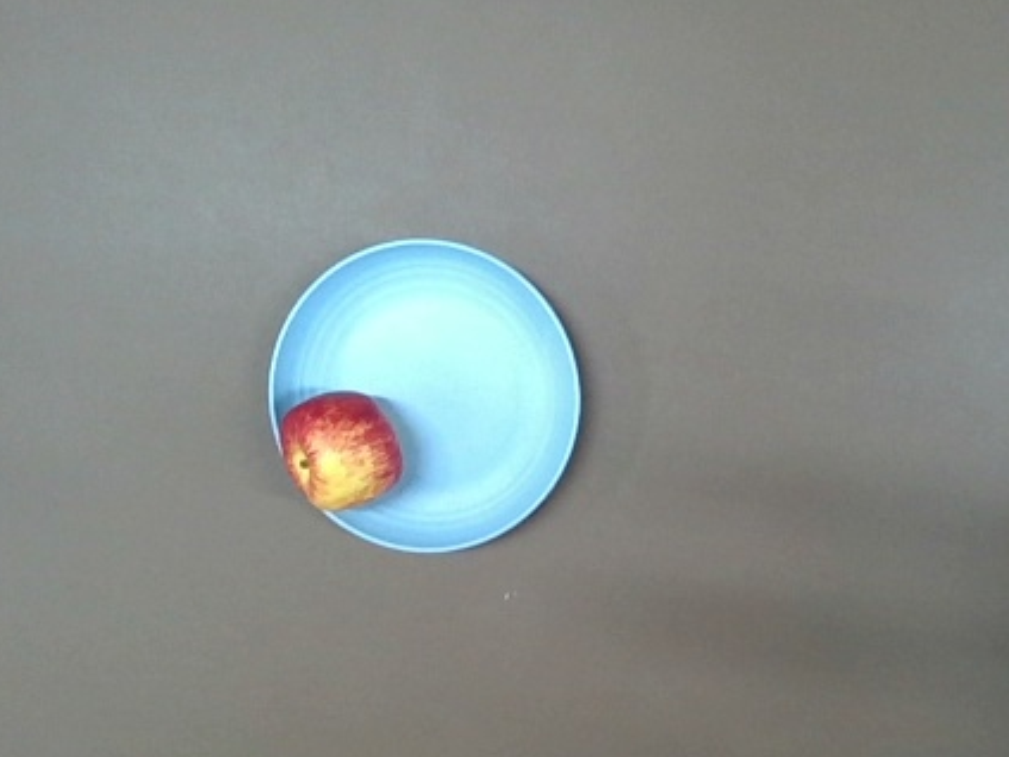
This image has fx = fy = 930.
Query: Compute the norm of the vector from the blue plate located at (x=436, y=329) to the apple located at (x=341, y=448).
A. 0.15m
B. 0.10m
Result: B.
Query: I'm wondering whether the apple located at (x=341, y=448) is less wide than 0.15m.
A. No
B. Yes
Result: B.
